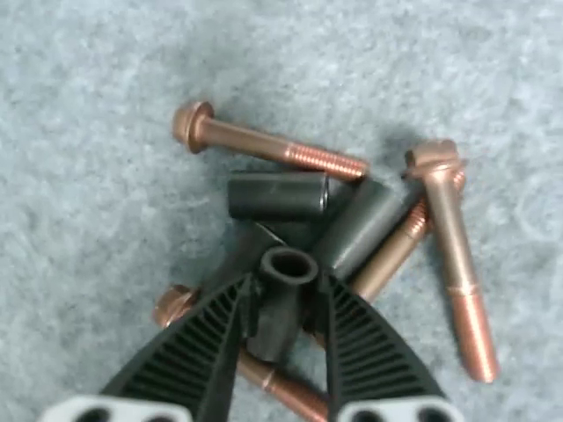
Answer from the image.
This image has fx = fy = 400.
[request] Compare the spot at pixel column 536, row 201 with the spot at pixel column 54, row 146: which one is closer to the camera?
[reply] spot at pixel column 536, row 201
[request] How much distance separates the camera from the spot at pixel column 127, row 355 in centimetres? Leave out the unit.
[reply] 14.5
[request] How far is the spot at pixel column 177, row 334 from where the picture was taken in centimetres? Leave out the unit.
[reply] 9.4
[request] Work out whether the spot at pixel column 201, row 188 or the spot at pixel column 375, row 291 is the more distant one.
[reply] spot at pixel column 201, row 188
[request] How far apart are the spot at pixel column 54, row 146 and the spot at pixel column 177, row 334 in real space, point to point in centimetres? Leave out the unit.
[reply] 12.0
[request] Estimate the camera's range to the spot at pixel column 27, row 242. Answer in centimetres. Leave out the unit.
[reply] 16.3
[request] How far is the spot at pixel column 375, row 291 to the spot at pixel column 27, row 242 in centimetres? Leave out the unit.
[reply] 14.0
